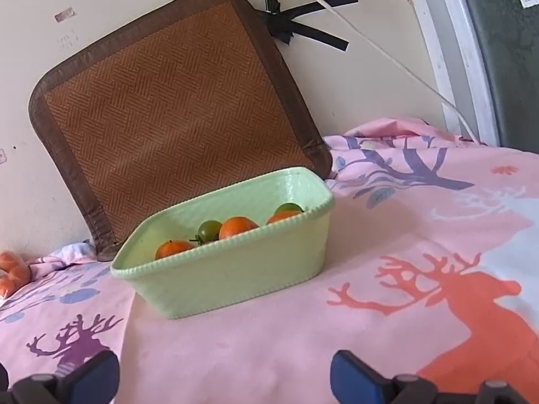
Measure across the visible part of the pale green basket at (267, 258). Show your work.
Actual size ≈ 14.3 cm
Edges: (123, 280), (329, 213)
Size in the image = √((329 − 123)² + (280 − 213)²) = 217 px
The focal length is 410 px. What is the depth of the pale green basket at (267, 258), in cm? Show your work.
Distance from the camera = focal length × actual size / size in the image = 410 × 14.3 / 217 = 27.0 cm
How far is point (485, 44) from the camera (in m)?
0.432
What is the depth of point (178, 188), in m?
0.596
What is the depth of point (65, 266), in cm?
61.4
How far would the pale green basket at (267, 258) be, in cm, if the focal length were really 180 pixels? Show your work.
Distance from the camera = focal length × actual size / size in the image = 180 × 14.3 / 217 = 11.9 cm
